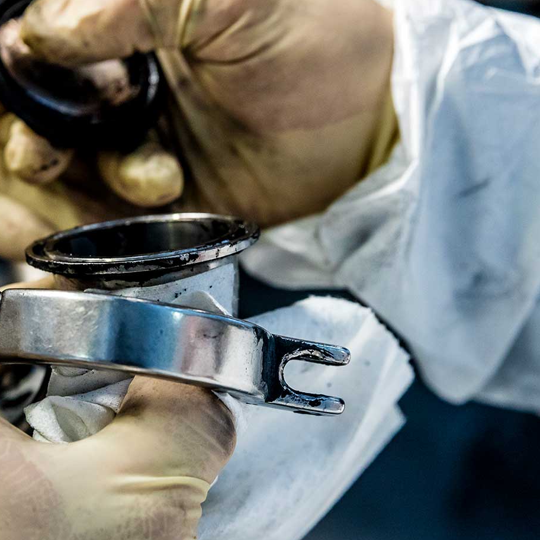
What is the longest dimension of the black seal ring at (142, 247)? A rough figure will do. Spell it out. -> five centimetres
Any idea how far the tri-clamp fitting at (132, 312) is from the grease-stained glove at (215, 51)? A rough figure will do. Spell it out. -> twelve centimetres
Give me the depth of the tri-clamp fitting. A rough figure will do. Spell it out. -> twenty-one centimetres
